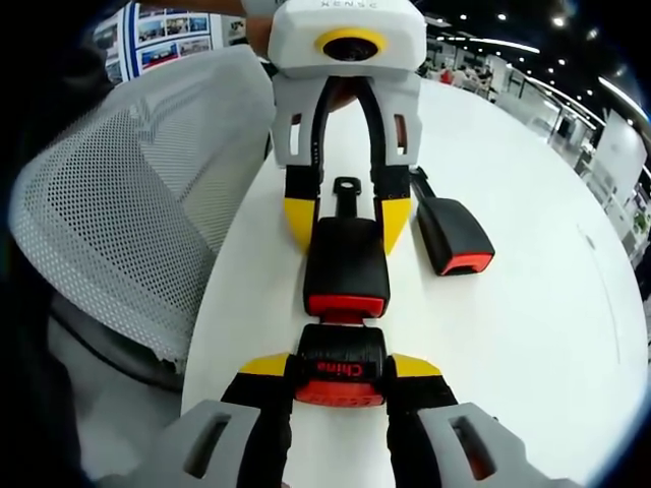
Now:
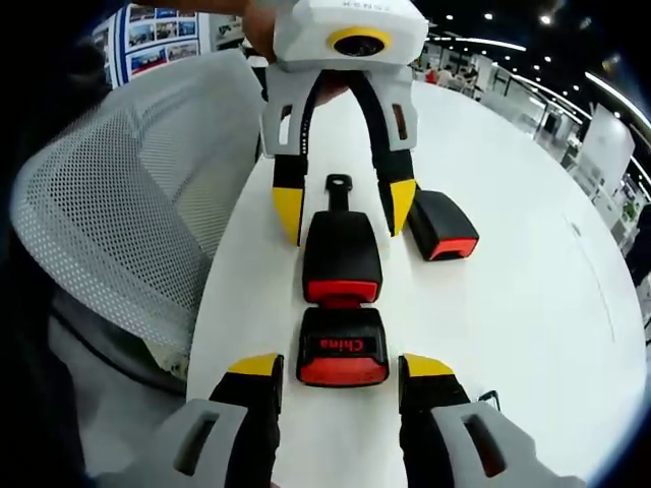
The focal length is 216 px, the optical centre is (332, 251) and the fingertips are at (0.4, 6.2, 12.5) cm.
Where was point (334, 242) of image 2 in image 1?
[338, 253]
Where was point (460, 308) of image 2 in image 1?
[471, 327]
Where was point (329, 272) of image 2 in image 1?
[331, 286]
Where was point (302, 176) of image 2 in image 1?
[315, 187]
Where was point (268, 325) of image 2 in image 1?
[270, 332]
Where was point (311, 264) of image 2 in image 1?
[313, 277]
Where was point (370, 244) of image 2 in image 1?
[378, 256]
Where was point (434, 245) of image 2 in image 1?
[447, 260]
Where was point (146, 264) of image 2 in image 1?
[148, 267]
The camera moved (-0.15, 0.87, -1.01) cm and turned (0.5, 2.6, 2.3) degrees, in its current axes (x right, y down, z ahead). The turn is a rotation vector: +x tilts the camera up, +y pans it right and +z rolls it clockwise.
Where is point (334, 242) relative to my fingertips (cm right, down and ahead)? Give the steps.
Match in image 1: (338, 253)
Lens distortion: small
Without the rotation = (338, 253) rotated by (-0.5, -2.6, -2.3) degrees = (328, 255)
Shift in y = 255 - 242 = 13 px
Pixels from centre = 255 - 251 = 4 px
Depth = (focal length * move down - pixels from centre * move ahead) / shift = (216 * 0.87 - 4 * (-1.01)) / 13 = (187.92 - (-4.04)) / 13 = 191.96 / 13 = 14.8 cm
Right of the camera = (x - centre x) * depth / focal length = (334 - 332) * 14.8 / 216 = 0.1 cm
Down from the camera = (y - centre y) * depth / focal length = (242 - 251) * 14.8 / 216 = -0.6 cm
Offset = (right, down, depth) - fingertips = (0.1, -0.6, 14.8) - (0.4, 6.2, 12.5) = (-0.3, -6.8, 2.3) cm
Between the fingers? no
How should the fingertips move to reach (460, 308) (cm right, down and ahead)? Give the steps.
Match in image 1: (471, 327)
Lens distortion: too large to triangulate
Estimated depth ≈ 15.0 cm
Right of the camera ≈ 10.5 cm
Down from the camera ≈ 4.6 cm
Offset = (right, down, depth) - fingertips = (10.5, 4.6, 15.0) - (0.4, 6.2, 12.5) = (10.1, -1.6, 2.5) cm
Between the fingers? no
